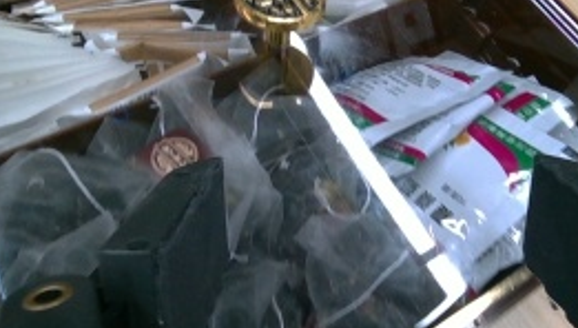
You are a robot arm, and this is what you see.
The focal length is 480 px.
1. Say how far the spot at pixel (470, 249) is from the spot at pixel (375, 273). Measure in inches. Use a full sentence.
The 3D distance between the spot at pixel (470, 249) and the spot at pixel (375, 273) comes to 1.6 in.
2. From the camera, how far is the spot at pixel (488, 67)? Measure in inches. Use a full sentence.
The camera sees the spot at pixel (488, 67) at a depth of 8.2 in.
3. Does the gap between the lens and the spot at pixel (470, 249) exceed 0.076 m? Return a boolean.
True
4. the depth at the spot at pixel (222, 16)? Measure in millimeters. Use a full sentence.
The spot at pixel (222, 16) has a depth from the camera of 219 mm.
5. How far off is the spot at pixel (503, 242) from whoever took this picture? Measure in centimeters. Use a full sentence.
The camera is separated from the spot at pixel (503, 242) by 16.8 cm.
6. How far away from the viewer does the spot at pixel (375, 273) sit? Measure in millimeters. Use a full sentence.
Relative to the camera, the spot at pixel (375, 273) sits at a depth of 154 mm.
